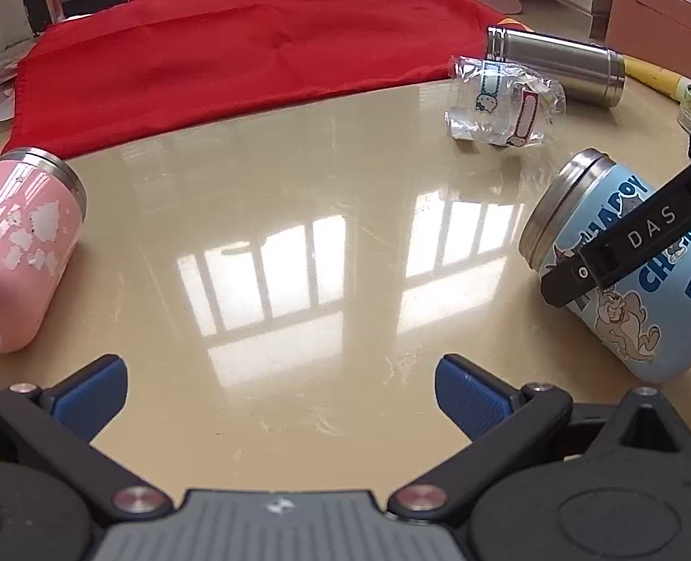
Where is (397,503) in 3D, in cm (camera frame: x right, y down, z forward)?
(0.8, 3.1, 6.2)

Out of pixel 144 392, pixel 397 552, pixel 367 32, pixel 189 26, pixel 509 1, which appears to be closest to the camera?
pixel 397 552

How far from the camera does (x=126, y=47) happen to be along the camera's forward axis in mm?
447

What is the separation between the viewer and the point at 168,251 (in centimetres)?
29.4

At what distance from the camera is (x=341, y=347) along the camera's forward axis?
24.9 centimetres

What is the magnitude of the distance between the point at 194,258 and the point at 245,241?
3.4cm

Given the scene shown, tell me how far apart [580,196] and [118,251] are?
27.5cm

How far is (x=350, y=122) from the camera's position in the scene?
0.398 m

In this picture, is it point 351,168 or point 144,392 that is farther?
point 351,168

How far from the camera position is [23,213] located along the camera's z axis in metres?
0.217

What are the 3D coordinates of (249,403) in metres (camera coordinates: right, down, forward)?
(-0.045, 0.060, 0.226)

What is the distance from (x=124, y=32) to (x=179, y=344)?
1.333 feet

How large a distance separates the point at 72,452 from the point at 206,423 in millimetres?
159

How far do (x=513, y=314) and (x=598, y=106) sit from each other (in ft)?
1.024

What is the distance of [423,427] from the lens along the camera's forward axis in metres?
0.220

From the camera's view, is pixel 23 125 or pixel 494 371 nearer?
pixel 494 371

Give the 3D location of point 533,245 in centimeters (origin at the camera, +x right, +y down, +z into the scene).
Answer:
(9.7, -1.6, 23.5)

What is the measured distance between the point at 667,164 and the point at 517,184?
0.597 ft

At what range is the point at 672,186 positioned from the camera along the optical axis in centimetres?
14.3

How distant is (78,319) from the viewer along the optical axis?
0.254m

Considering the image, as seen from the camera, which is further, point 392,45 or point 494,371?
point 392,45

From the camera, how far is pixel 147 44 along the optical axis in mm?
452

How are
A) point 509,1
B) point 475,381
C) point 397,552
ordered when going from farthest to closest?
point 509,1, point 475,381, point 397,552
